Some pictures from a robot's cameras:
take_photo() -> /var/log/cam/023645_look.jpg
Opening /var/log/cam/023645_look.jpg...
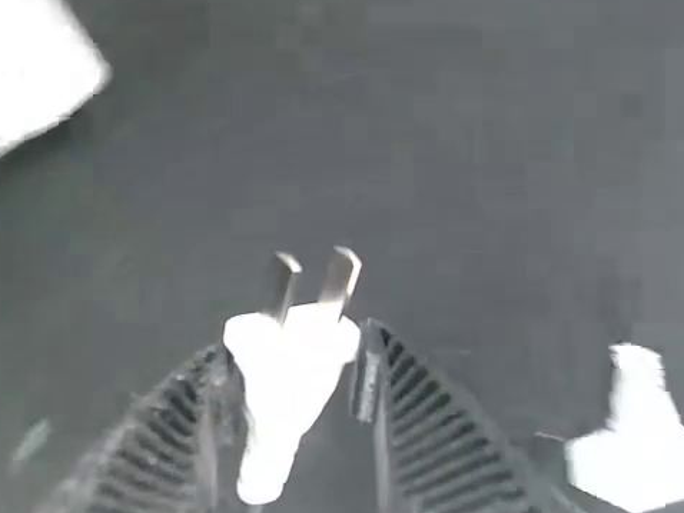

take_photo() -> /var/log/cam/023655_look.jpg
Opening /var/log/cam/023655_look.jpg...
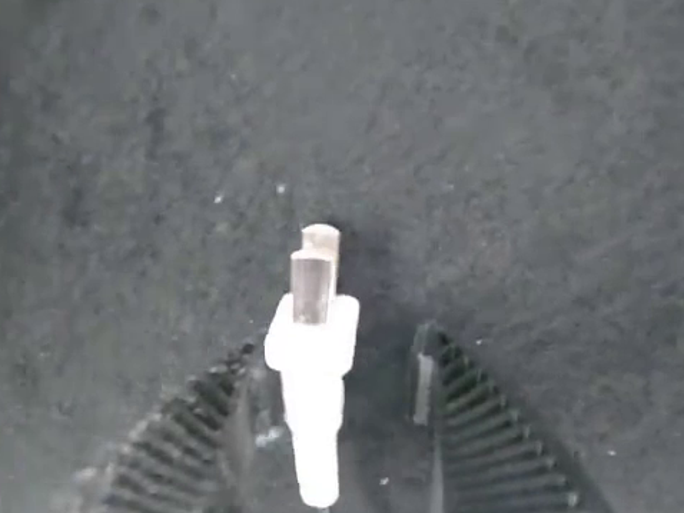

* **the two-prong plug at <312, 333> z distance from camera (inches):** 4.2
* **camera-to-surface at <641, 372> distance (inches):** 5.1
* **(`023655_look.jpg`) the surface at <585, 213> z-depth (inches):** 4.6
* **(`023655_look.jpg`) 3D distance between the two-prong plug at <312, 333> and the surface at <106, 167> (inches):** 1.8
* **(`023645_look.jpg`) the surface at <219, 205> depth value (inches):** 8.8
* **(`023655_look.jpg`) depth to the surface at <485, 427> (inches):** 3.8
